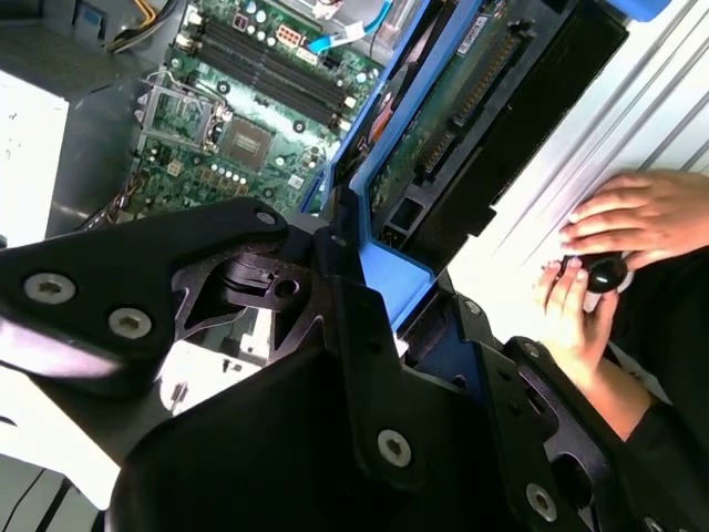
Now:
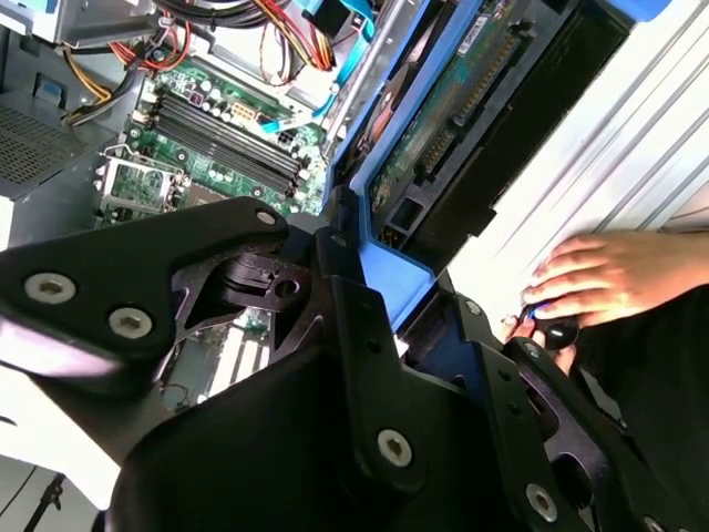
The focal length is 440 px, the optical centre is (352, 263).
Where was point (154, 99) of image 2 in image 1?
[199, 20]
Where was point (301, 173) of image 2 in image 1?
[347, 101]
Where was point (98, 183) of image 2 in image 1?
[139, 113]
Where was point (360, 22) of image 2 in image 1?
out of view
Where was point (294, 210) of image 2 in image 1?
[336, 144]
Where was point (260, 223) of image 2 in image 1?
on the gripper
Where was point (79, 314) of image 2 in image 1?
on the gripper
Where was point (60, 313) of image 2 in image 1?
on the gripper
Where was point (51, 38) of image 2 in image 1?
out of view
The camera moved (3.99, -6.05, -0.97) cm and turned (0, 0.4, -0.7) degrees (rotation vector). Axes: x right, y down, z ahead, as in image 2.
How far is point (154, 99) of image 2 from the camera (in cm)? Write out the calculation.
Same point in image 1: (199, 20)
Lens distortion: small
With the camera's turn undone = (199, 20) rotated by (0, -0.4, 0.7) degrees = (199, 18)
Disparity in y = 18 - 99 = -81 px
Pixels from centre = 18 - 263 = -245 px
Depth = (focal length * move down - pixels from centre * move ahead) / disparity = (440 * (-6.05) - (-245) * (-0.97)) / (-81) = (-2662 - 237.65) / (-81) = -2899.65 / (-81) = 35.8 cm
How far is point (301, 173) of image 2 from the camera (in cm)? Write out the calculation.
Same point in image 1: (347, 101)
Lens distortion: small
With the camera's turn undone = (347, 101) rotated by (0, -0.4, 0.7) degrees = (346, 101)
Disparity in y = 101 - 173 = -72 px
Pixels from centre = 101 - 263 = -162 px
Depth = (focal length * move down - pixels from centre * move ahead) / disparity = (440 * (-6.05) - (-162) * (-0.97)) / (-72) = (-2662 - 157.14) / (-72) = -2819.14 / (-72) = 39.2 cm
